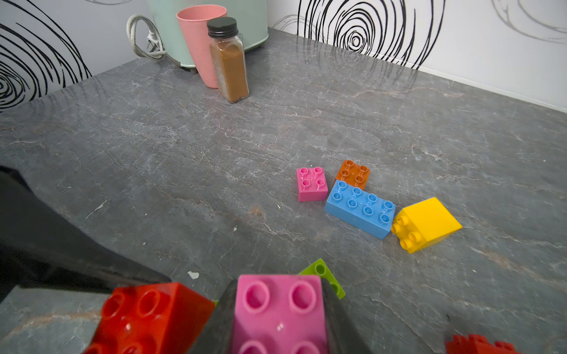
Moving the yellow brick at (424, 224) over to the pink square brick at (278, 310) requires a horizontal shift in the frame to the left.
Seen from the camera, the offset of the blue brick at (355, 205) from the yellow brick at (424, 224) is 5.3 cm to the left, 1.3 cm up and 2.2 cm forward.
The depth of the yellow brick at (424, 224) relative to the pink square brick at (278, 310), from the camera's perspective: farther.
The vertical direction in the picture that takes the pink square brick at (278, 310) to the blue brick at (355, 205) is up.
